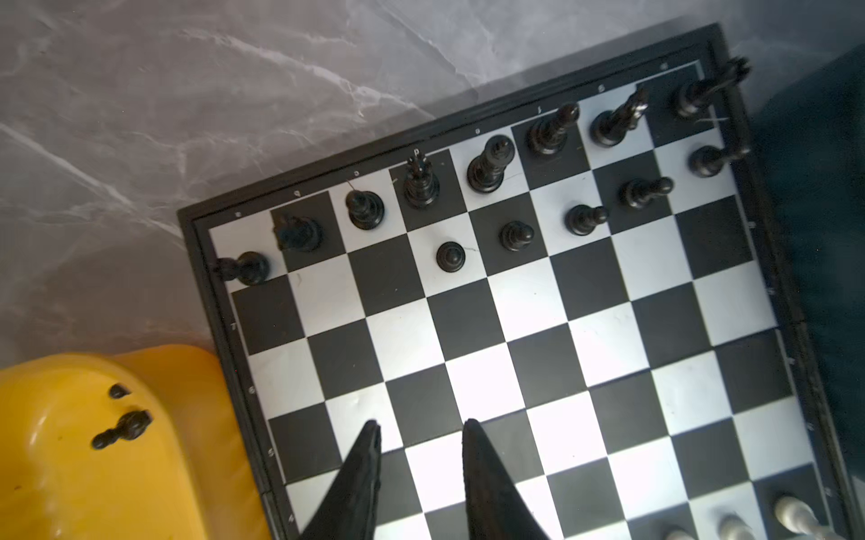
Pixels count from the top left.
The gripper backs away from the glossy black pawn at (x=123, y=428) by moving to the right.
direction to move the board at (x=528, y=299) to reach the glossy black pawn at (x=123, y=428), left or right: left
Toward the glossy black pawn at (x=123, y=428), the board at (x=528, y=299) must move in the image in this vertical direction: down.
